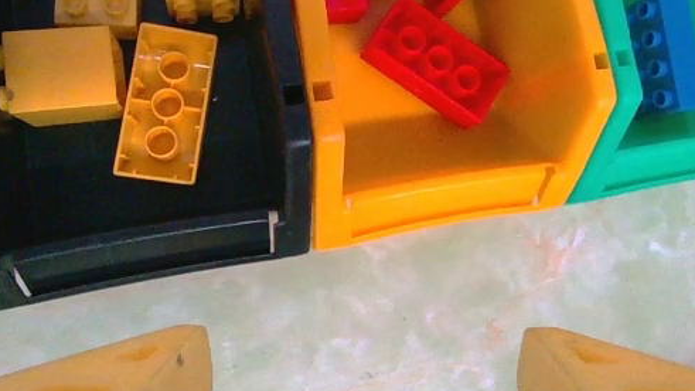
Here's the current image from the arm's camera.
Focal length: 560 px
- Taking x to grow rightward, would the offset dx = x_centre - x_object for the blue lego brick @ column 661, row 26 be negative or positive?
- Negative.
- If this image were rotated 180 degrees, which side of the gripper would the blue lego brick @ column 661, row 26 be on, right or left?
- Left.
